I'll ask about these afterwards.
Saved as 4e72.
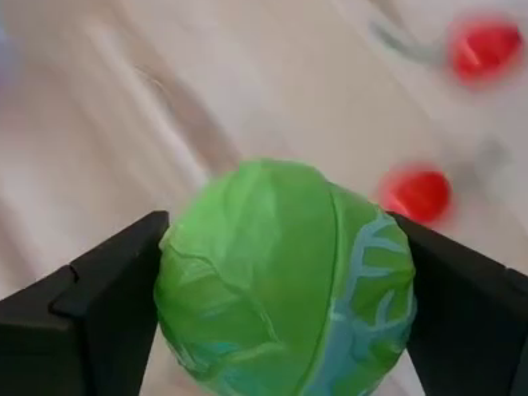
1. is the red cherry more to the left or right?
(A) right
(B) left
A
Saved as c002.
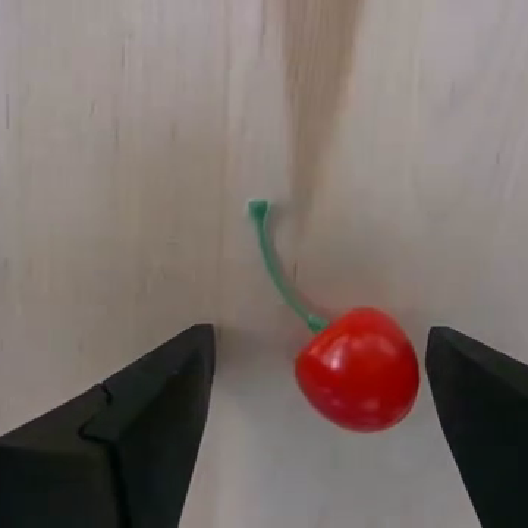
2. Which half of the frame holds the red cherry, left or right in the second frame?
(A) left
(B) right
B
